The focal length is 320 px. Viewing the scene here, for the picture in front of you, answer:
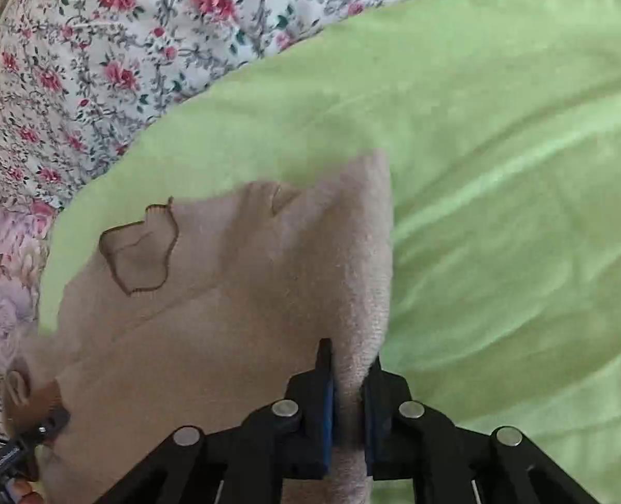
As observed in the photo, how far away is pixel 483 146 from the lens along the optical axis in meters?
0.148

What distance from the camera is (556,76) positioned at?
134 millimetres

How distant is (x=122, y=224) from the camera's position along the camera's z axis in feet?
1.065

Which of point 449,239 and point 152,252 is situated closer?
point 449,239

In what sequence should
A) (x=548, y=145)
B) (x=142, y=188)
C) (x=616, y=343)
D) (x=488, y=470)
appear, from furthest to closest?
(x=142, y=188) > (x=548, y=145) > (x=616, y=343) > (x=488, y=470)

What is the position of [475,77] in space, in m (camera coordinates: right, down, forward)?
(0.101, -0.113, 0.162)

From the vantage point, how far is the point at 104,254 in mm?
306

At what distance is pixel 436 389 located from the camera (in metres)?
0.119

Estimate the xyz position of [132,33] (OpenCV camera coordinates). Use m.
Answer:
(-0.198, -0.233, 0.244)

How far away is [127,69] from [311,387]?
14.82 inches

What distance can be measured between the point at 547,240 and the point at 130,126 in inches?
17.39

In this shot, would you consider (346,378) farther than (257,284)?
No

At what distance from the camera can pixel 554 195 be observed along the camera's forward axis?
12.0 centimetres

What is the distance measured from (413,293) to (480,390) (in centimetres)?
5.5

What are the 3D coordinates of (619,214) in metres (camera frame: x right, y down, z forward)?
(0.142, -0.021, 0.097)

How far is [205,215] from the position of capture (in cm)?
23.4

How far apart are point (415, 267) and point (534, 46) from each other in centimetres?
18.3

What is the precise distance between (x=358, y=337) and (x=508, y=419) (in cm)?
7.0

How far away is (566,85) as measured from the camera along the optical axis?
0.128 m

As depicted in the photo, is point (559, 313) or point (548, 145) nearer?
point (559, 313)

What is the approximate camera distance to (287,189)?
198 mm

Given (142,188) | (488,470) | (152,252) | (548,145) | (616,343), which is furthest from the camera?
(142,188)

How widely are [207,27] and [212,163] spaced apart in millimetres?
148
